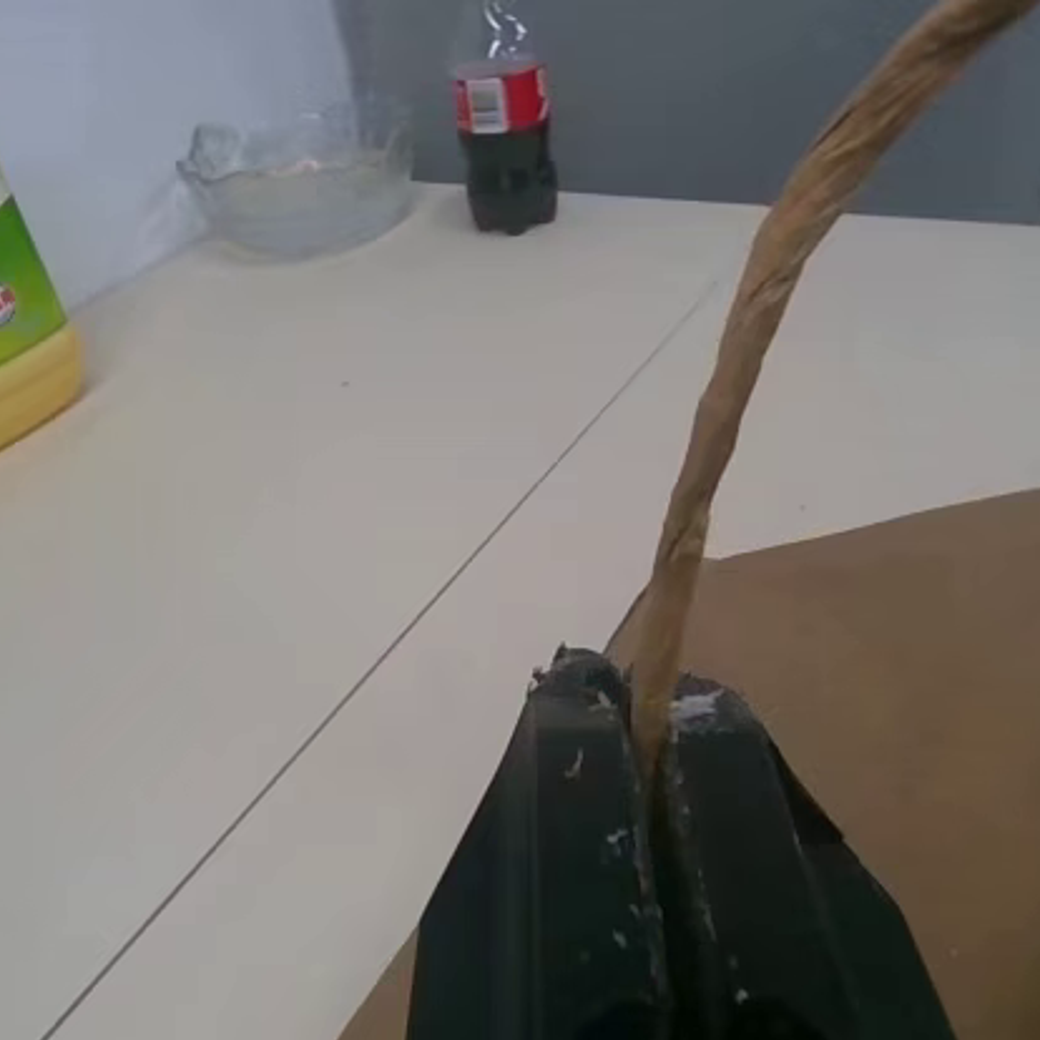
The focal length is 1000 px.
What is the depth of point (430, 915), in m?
0.067
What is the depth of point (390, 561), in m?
0.394
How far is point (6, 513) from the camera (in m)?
0.468
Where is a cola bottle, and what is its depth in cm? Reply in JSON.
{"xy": [501, 81], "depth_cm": 58.3}
